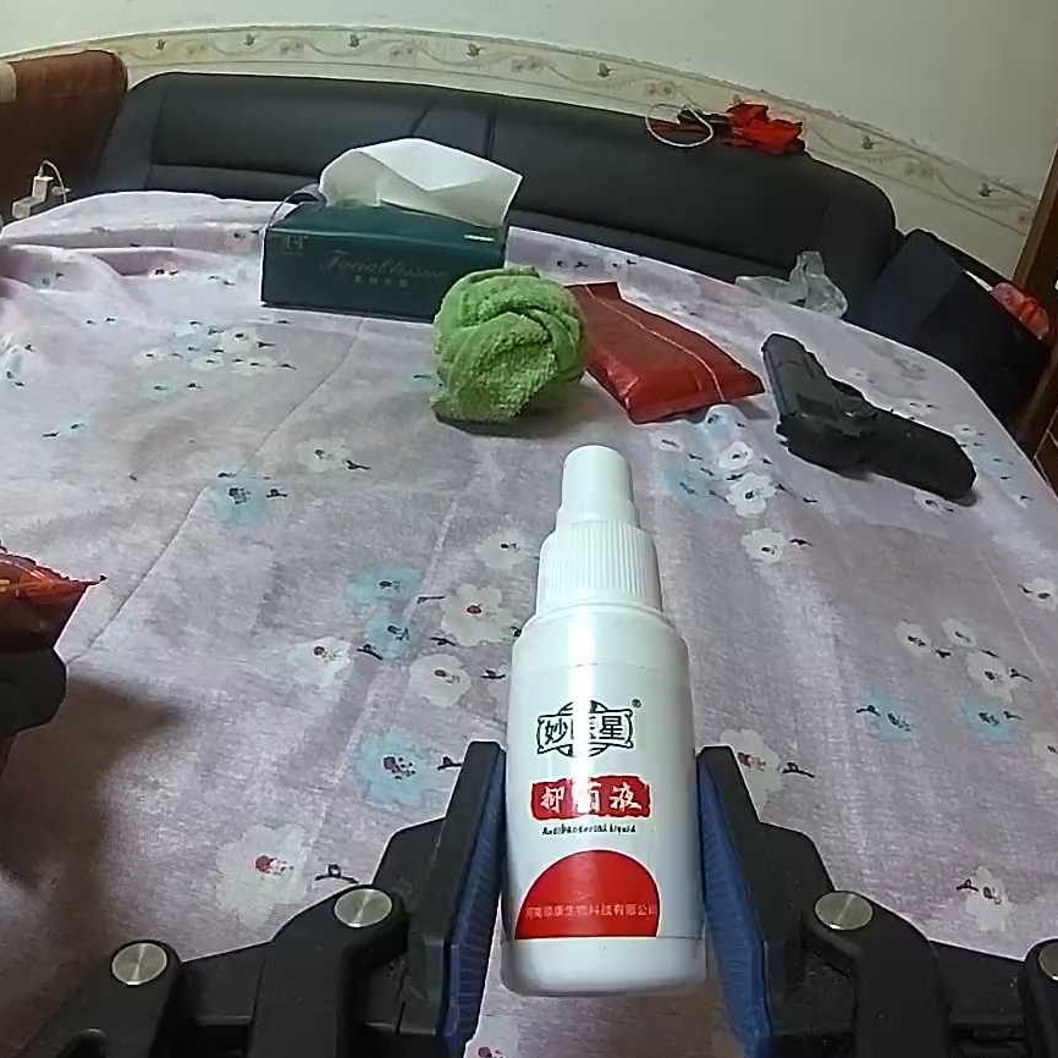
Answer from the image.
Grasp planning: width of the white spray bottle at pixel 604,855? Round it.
3 centimetres
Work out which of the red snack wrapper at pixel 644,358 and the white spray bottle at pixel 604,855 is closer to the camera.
the white spray bottle
